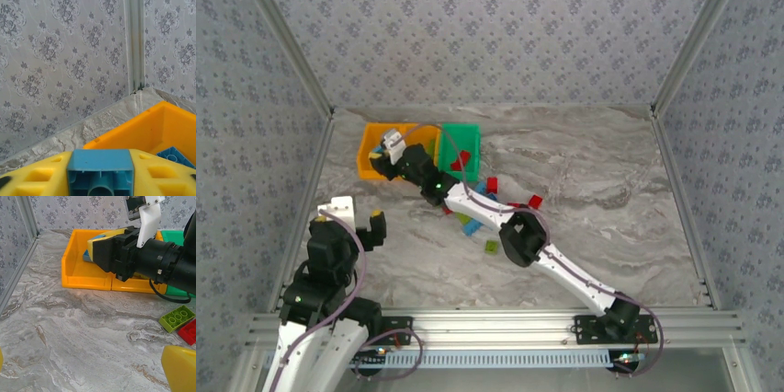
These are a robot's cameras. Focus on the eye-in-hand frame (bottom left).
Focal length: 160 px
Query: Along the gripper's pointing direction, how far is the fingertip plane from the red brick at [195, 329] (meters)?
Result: It's 0.181 m.
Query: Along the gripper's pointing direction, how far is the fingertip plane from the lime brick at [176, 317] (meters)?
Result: It's 0.213 m.
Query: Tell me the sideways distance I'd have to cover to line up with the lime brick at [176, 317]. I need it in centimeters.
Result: From here, 20.0 cm to the right.
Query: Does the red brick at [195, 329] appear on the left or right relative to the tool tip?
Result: The red brick at [195, 329]? right.
